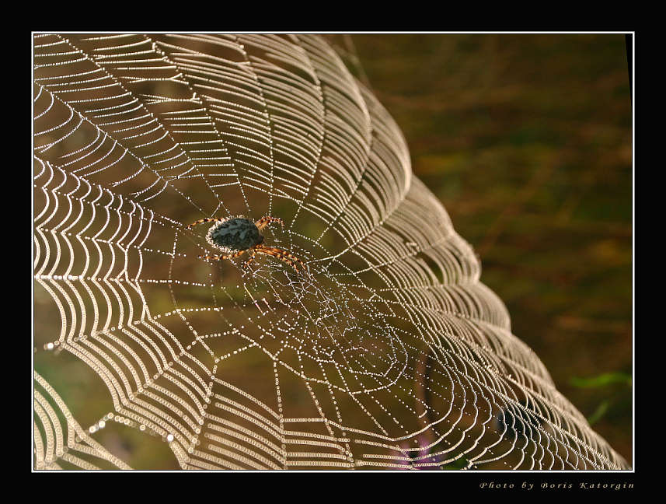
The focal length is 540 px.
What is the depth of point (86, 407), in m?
0.092
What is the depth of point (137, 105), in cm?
10.2
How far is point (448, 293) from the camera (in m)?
0.120
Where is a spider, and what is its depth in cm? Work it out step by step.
Location: (243, 239)
Opposite edges: (187, 226), (302, 262)
Size in the image = √((302 - 187)² + (262 - 226)²) = 121 px
True size ≈ 2.2 cm
Depth = focal length × true size / size in the image = 540 × 2.2 / 121 = 9.8 cm
